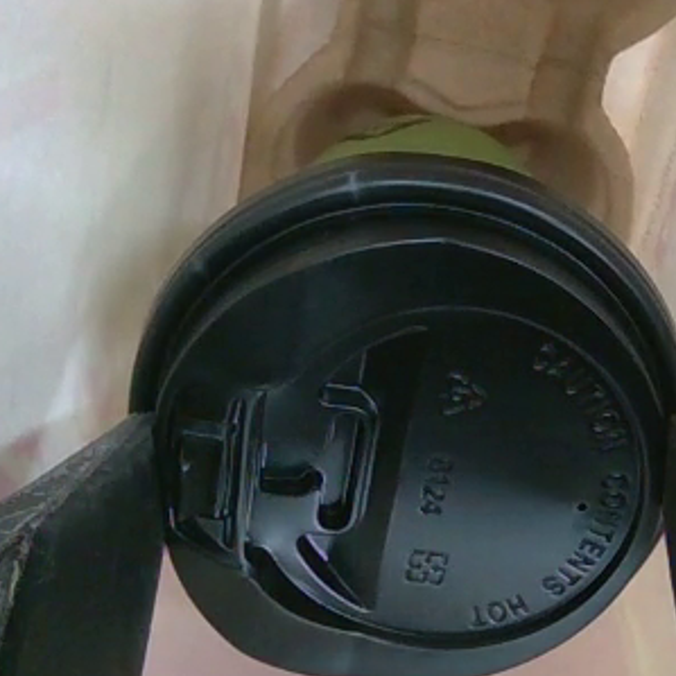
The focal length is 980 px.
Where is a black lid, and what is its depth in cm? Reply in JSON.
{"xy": [408, 374], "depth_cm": 13.9}
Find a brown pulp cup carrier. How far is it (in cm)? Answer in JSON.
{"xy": [496, 5], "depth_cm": 23.5}
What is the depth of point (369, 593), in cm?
15.0
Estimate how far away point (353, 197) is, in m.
0.138
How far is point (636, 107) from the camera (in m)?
0.248
